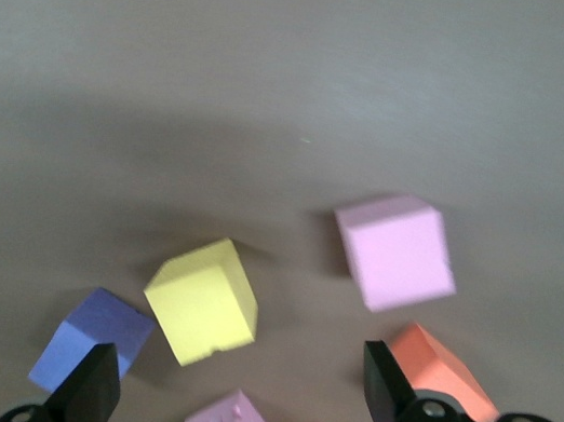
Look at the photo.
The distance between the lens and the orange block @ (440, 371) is 12.1 inches.
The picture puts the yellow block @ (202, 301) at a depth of 11.5 inches.
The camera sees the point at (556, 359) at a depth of 14.4 inches.
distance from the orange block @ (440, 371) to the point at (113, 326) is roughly 9.8 inches
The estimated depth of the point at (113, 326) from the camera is 12.9 inches.
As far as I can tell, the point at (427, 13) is 11.8 inches from the camera.
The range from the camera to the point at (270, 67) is 12.2 inches.
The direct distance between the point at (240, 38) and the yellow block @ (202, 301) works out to 7.6 inches.
